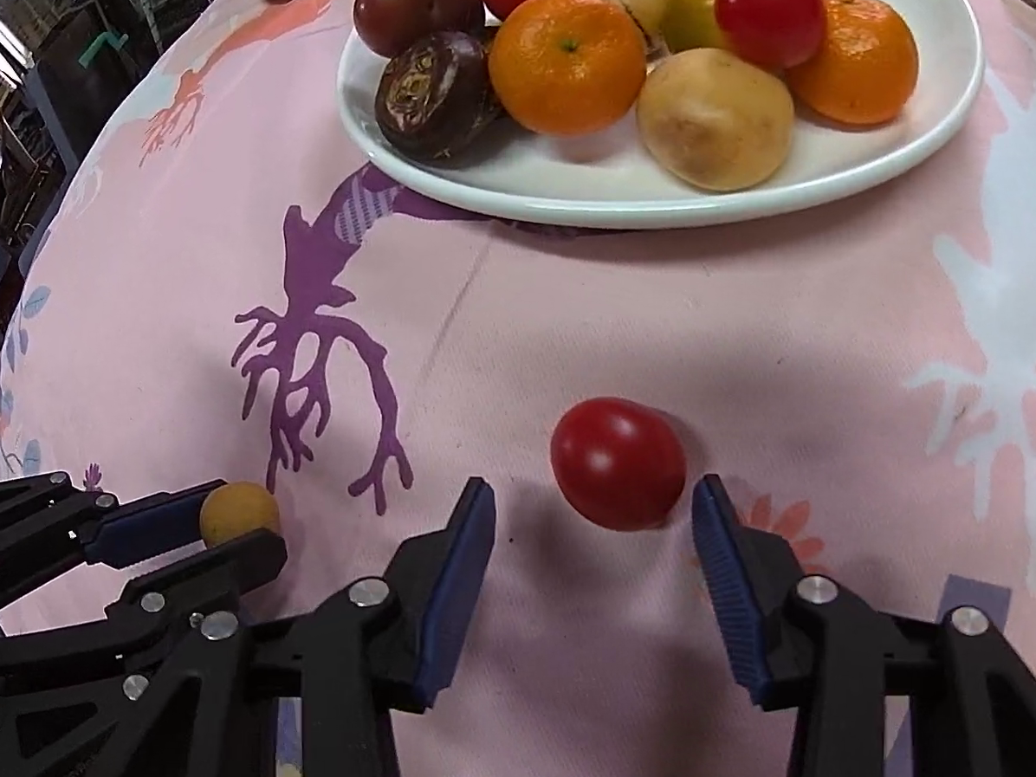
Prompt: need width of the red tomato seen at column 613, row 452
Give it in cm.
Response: Roughly 3.0 centimeters.

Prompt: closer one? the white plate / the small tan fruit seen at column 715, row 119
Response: The small tan fruit is closer.

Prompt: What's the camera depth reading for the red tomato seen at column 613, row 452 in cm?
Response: About 11.4 centimeters.

